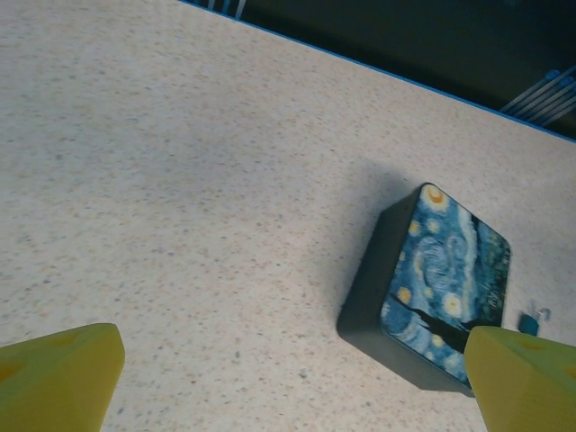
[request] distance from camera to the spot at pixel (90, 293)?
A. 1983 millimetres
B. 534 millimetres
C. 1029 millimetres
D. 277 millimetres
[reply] D
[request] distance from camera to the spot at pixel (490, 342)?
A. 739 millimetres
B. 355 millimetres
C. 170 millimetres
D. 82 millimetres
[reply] D
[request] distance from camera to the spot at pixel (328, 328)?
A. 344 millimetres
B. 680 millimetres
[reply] A
